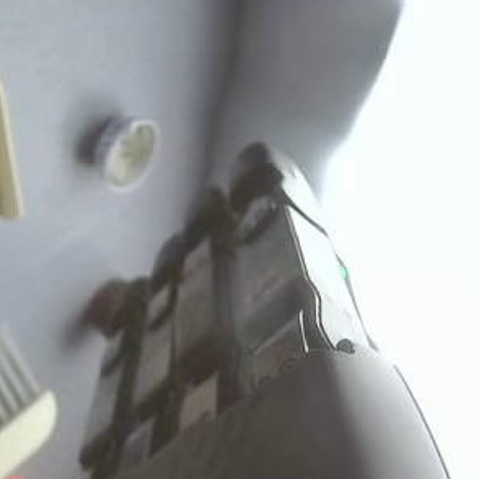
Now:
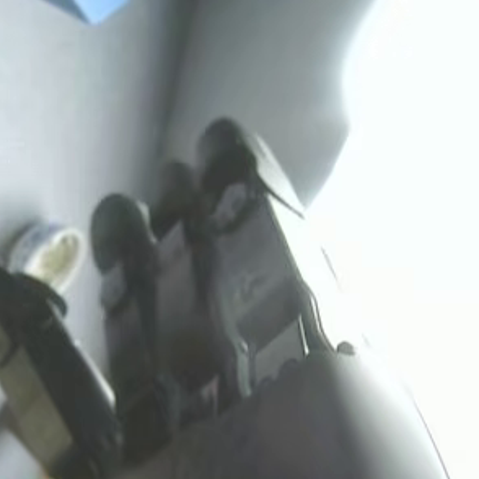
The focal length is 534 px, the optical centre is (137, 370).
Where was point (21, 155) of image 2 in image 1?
[104, 50]
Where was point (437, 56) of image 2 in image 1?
out of view
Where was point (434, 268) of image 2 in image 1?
out of view
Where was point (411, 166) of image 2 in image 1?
[465, 41]
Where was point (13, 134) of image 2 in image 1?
[97, 30]
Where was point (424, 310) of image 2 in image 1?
out of view
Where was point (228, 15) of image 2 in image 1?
out of view
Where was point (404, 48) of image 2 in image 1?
out of view
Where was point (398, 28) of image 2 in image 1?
out of view
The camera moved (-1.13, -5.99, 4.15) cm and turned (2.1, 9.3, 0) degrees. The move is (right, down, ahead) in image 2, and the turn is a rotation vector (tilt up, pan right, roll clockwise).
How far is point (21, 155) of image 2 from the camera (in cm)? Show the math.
Match in image 1: (104, 50)
Lens distortion: small
With the camera's turn undone = (104, 50) rotated by (-2.1, -9.3, 0) degrees = (17, 69)
Disparity in y = 69 − 155 = -86 px
Pixels from centre = 69 − 370 = -301 px
Depth = (focal length × move down − pixels from centre × move ahead) ÷ disparity = (534 × (-5.99) − (-301) × 4.15) ÷ (-86) = (-3198.66 − (-1249.15)) ÷ (-86) = -1949.51 ÷ (-86) = 22.7 cm
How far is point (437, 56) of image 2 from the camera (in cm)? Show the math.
Match in image 1: out of view, so can't triangulate
Depth ≈ 22.1 cm
